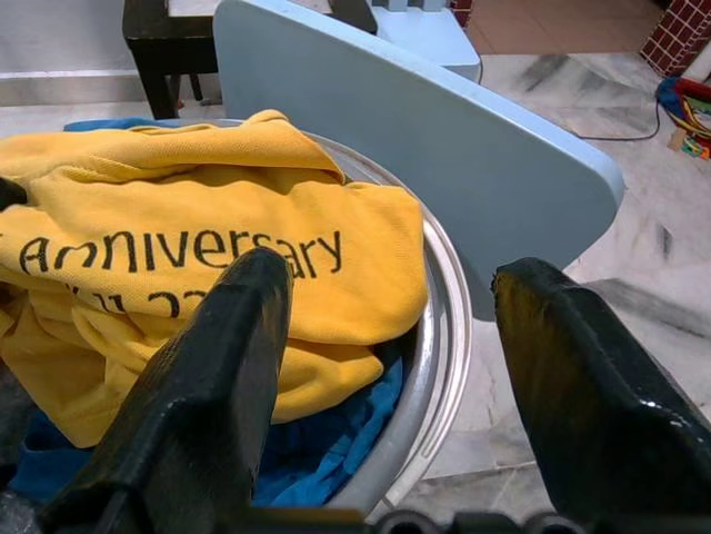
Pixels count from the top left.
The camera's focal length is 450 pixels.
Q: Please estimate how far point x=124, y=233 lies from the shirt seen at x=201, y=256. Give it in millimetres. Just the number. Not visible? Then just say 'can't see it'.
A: 36
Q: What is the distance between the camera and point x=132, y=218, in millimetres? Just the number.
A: 214
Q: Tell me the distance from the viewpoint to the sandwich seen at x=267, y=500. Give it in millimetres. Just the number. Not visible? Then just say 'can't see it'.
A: can't see it
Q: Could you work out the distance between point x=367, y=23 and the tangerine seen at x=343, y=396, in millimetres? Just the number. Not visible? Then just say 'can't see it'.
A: can't see it
